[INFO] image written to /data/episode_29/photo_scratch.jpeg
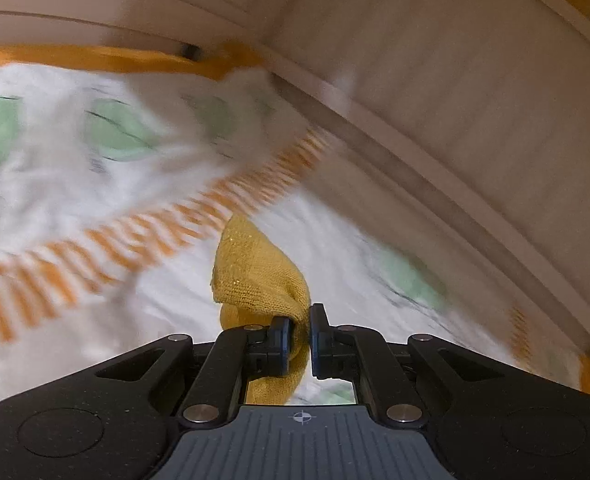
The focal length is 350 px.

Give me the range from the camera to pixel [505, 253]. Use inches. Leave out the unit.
38.1
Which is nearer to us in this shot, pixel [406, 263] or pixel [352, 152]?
pixel [406, 263]
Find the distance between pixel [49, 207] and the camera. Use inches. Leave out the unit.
13.4
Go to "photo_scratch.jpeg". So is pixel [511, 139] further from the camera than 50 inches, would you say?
No
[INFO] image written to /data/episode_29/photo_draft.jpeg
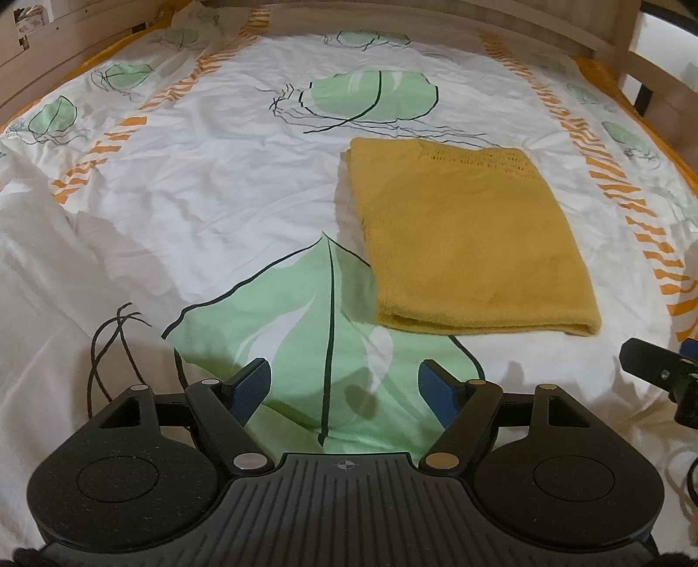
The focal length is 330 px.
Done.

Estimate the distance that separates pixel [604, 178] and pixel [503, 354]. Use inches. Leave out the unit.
15.5
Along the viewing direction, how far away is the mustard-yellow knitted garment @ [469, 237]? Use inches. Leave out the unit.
8.7
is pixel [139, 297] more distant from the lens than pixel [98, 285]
Yes
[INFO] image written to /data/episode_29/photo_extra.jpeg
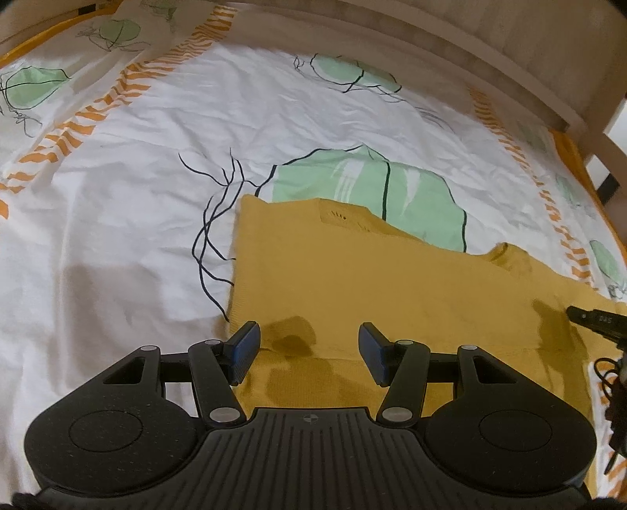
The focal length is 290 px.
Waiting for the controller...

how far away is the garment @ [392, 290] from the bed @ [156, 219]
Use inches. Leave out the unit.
7.8
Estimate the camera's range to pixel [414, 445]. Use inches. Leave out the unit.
2.0
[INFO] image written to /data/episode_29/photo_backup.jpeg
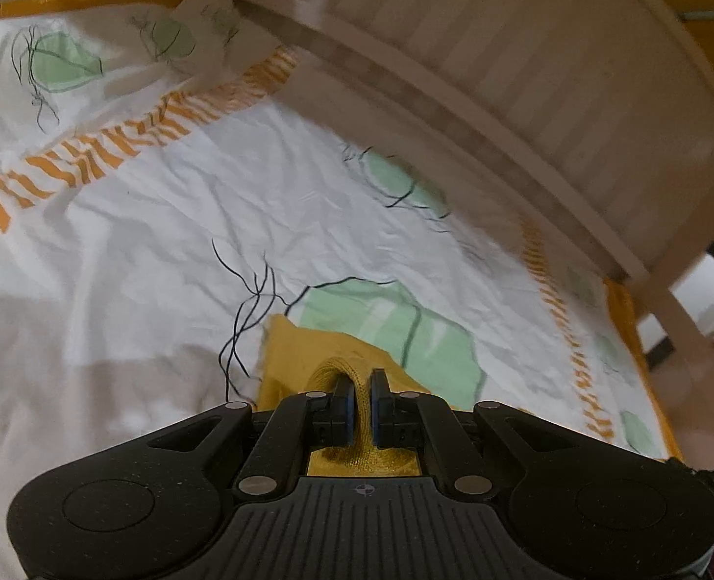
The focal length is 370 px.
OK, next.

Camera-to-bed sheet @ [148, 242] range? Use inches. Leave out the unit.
10.9
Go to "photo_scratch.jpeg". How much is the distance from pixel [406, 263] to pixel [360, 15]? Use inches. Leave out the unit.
31.5
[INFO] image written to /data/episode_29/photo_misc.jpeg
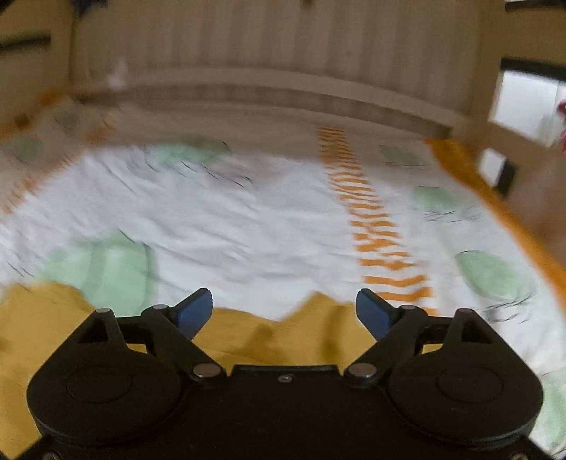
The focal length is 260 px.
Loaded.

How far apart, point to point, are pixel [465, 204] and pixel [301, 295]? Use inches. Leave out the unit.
19.2
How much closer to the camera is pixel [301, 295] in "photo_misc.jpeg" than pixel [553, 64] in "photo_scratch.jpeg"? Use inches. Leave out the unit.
17.8
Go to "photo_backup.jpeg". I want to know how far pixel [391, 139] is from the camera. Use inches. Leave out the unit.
33.2
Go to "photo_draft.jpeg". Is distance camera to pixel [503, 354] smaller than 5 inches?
No
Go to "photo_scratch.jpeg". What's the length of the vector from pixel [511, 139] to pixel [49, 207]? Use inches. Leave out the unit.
44.7
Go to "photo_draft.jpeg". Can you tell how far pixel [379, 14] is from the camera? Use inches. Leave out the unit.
32.0
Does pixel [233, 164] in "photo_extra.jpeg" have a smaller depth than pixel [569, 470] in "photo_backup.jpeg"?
No
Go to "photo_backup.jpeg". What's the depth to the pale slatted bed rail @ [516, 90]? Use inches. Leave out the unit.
34.0
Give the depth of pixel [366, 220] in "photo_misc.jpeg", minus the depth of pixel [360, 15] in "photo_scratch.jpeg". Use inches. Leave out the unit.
-19.8
